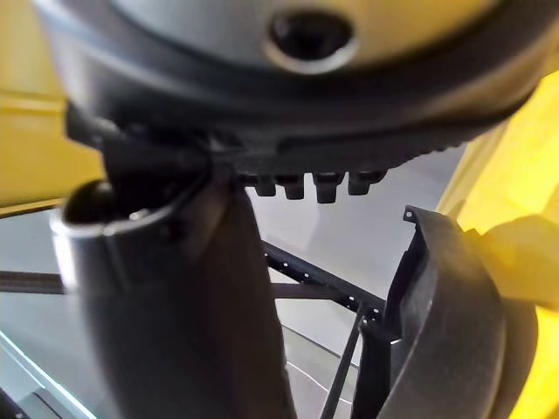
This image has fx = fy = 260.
What's the additional depth of pixel <537, 326> compared with pixel <114, 348>? I need it in millimeters. Roughly is fine. Write numbers in words. -> twenty-four millimetres
Please compute the straight-line distance between pixel <349, 170> and pixel <215, 254>. I need it in millimeters. Roughly is fine. Write numbers in words. -> forty-three millimetres
Would pixel <349, 170> be farther from the viewpoint than pixel <434, 255>? (Y/N) -> N
Give an estimate of the distance between pixel <424, 404> and pixel <405, 402>. I need it in millimeters. Roughly is fine. Write numbers in words. -> six millimetres
